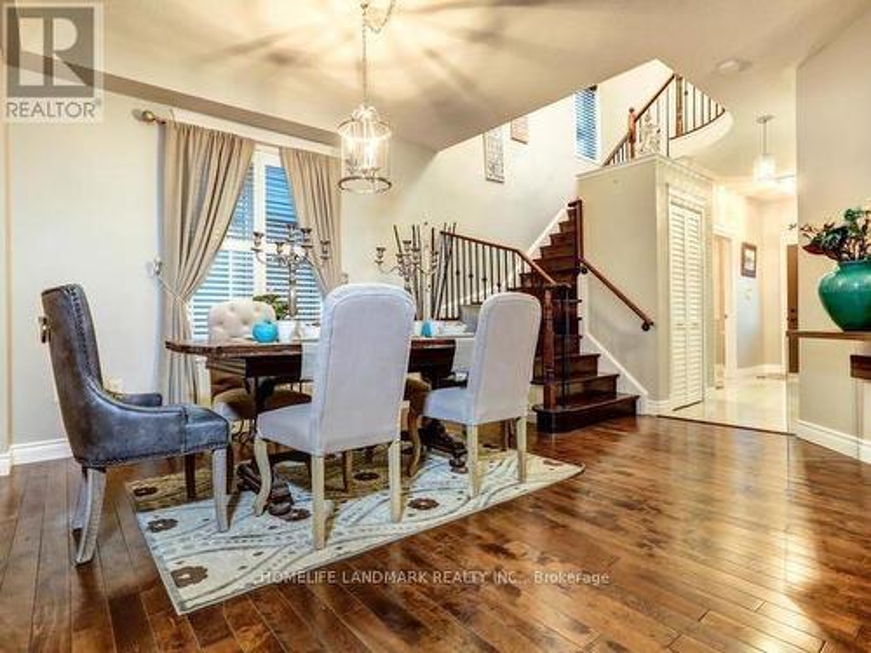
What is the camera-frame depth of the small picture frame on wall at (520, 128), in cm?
620.7
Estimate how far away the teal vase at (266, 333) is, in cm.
230.5
